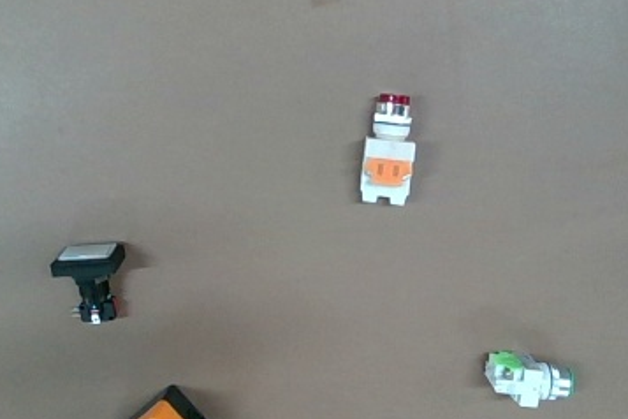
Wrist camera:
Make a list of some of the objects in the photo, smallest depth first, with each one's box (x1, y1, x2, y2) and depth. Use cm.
- white orange connector: [361, 93, 415, 206]; 51.3 cm
- white green connector: [484, 350, 575, 408]; 51.8 cm

